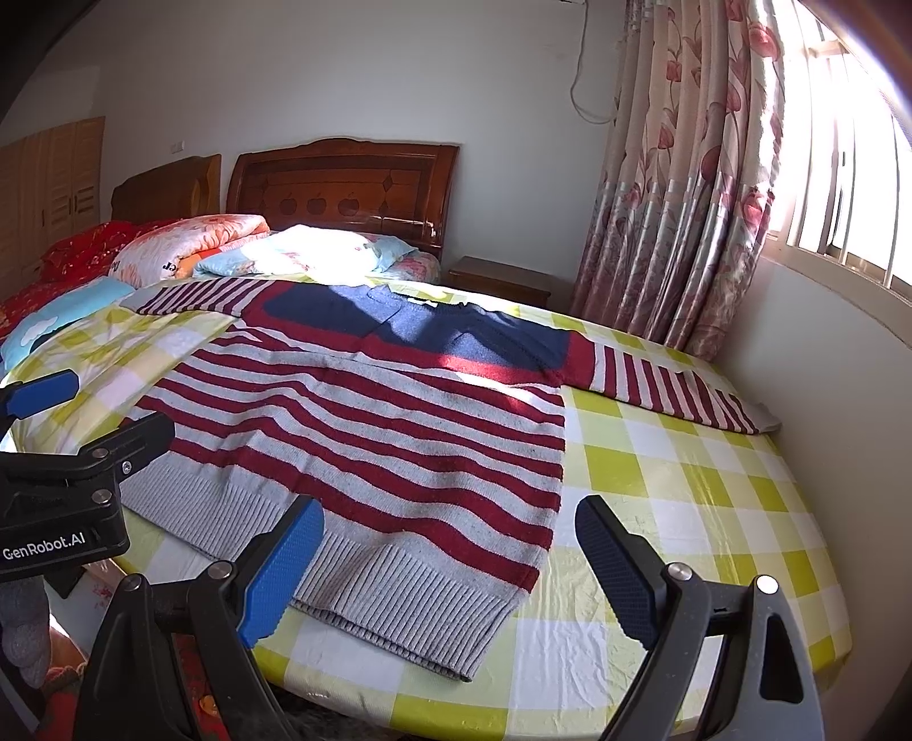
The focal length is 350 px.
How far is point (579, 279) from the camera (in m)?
1.474
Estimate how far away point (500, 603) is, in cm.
17.3
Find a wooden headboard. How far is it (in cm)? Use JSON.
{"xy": [337, 183], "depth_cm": 159.5}
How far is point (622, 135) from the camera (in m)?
1.020
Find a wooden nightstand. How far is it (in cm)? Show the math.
Location: (473, 273)
Edges: (449, 269), (551, 292)
Size in pixels = √((551 - 449)² + (292 - 269)²) = 105 px
Actual size ≈ 46.8 cm
Depth = focal length · actual size / size in pixels = 350 · 46.8 / 105 = 156.0 cm
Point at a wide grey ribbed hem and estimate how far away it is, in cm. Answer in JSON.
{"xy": [362, 590], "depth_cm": 17.0}
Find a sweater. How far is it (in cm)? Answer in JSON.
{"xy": [419, 420], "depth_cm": 29.2}
